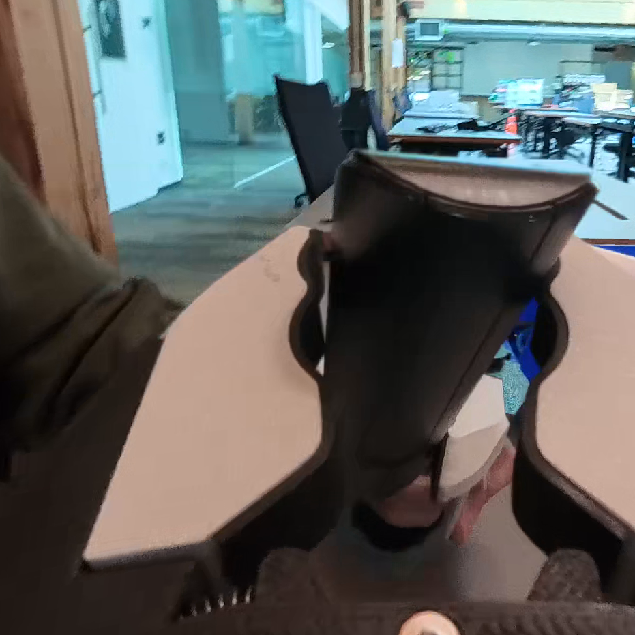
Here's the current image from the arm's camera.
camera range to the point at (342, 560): 0.328 m
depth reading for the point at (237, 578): 0.073 m
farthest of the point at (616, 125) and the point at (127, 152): the point at (127, 152)
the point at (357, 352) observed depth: 0.131 m
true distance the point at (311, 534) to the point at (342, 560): 0.270 m
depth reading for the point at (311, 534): 0.080 m
